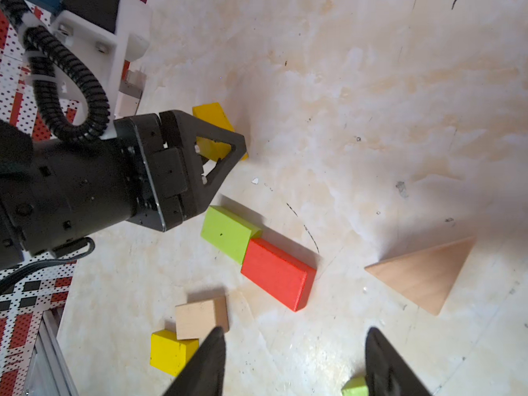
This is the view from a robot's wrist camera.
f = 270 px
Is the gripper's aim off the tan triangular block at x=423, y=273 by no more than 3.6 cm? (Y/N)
N
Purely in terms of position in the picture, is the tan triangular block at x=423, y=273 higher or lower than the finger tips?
higher
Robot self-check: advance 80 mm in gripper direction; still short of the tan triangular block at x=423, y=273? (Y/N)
N
